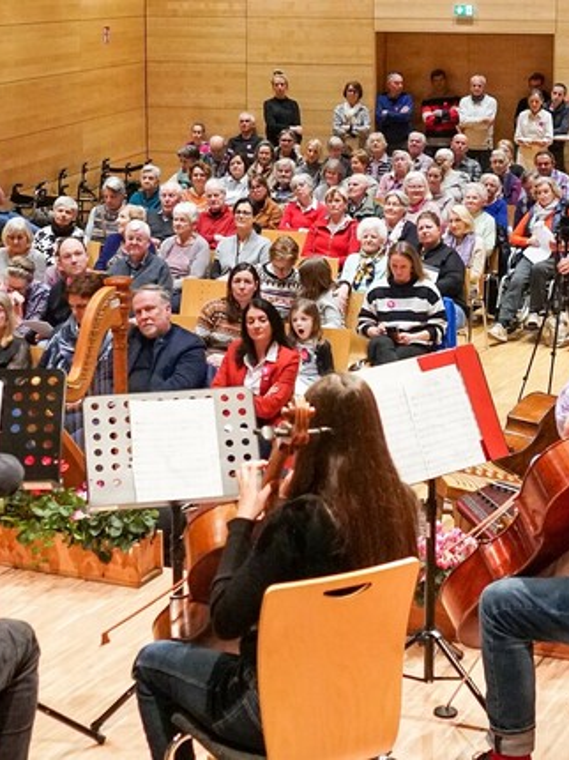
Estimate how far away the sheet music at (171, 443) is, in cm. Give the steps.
Edges: (181, 398), (181, 501)
Real size: about 25.6 cm
Apparent size = 501 - 398 = 103 px
Focal length: about 1750 px
Depth = focal length * real size / apparent size = 1750 * 25.6 / 103 = 435.0 cm
